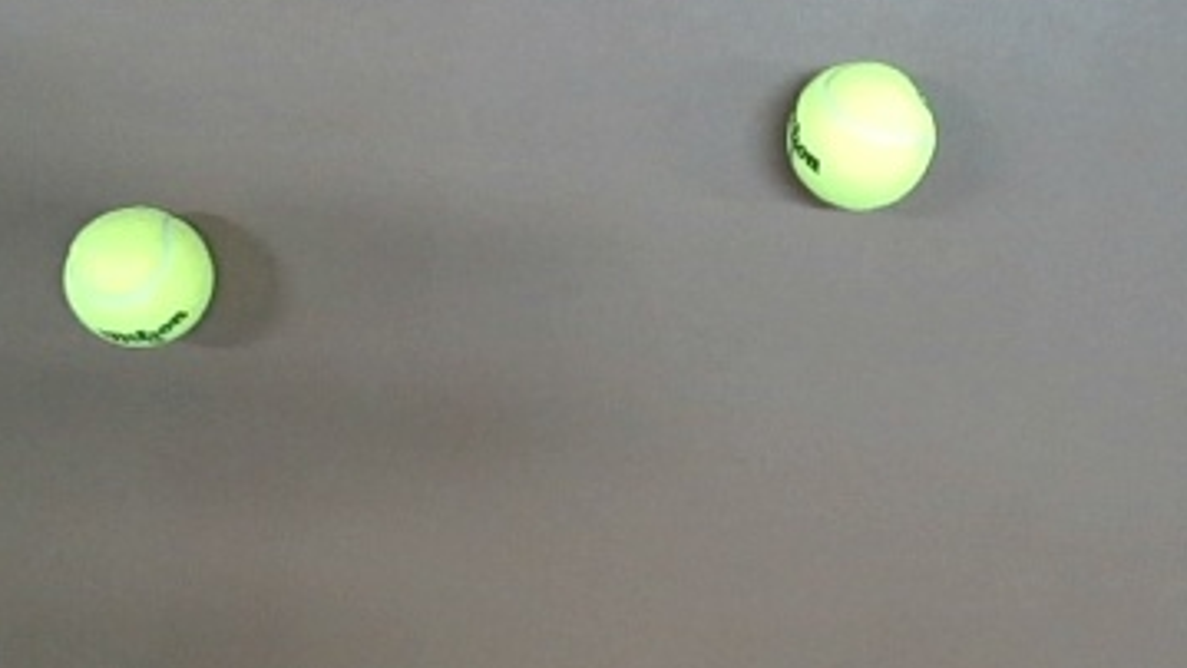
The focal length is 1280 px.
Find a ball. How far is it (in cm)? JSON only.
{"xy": [864, 120], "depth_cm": 57.8}
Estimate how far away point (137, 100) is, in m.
0.637
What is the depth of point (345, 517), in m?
0.686
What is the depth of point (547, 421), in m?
0.671
